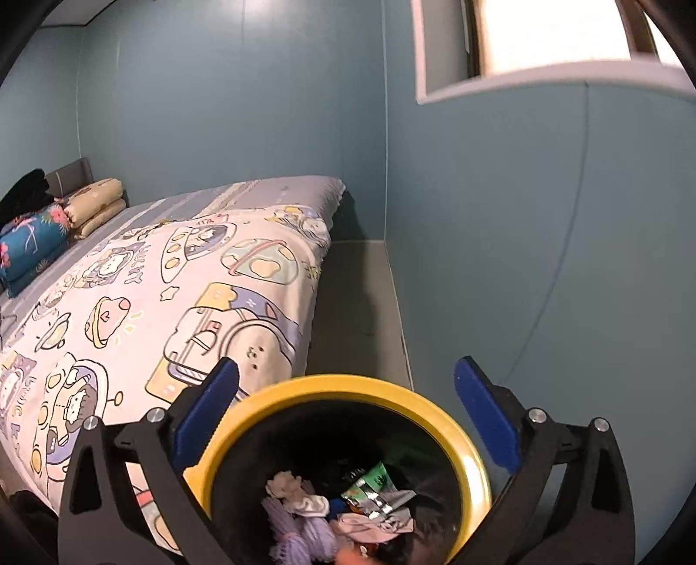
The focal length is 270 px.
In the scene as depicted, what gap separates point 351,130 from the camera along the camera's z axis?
1.39m

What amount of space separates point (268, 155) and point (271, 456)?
1.62 m

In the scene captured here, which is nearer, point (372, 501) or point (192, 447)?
point (192, 447)

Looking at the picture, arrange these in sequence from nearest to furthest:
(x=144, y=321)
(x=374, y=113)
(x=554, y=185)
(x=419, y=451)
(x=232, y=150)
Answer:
(x=554, y=185) < (x=419, y=451) < (x=144, y=321) < (x=374, y=113) < (x=232, y=150)

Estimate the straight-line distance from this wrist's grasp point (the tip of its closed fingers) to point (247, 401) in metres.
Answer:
0.17

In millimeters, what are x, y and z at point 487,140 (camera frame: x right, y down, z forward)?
(201, -205, 308)

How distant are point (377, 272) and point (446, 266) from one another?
90.9 centimetres

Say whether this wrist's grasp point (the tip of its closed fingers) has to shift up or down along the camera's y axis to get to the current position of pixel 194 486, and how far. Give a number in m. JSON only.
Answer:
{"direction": "down", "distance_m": 0.146}

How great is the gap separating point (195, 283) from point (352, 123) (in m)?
1.34

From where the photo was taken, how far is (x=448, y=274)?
1.770 feet

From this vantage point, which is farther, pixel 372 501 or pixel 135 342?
pixel 135 342

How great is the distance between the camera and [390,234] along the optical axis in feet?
4.89

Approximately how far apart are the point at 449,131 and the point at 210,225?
70.1 cm

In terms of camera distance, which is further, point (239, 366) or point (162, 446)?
point (239, 366)

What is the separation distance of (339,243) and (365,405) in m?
1.56

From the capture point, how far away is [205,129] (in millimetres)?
1355

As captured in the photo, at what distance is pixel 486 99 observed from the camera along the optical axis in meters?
0.28

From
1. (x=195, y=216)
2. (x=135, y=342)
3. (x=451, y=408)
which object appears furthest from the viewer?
(x=195, y=216)

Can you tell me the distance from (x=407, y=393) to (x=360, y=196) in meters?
1.52

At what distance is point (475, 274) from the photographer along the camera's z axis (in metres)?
0.40

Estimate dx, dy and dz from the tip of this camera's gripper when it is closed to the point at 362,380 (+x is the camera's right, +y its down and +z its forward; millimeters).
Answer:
(14, 65, 136)

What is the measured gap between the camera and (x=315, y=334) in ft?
3.59

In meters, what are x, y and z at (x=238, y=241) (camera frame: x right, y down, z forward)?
(-0.266, -0.099, 0.607)

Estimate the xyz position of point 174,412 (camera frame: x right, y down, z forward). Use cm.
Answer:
(-5.9, 4.4, 6.8)

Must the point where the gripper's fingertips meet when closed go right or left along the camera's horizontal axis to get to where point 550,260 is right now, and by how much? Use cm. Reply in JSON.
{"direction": "right", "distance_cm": 19.8}

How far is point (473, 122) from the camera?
342mm

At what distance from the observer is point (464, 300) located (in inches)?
17.68
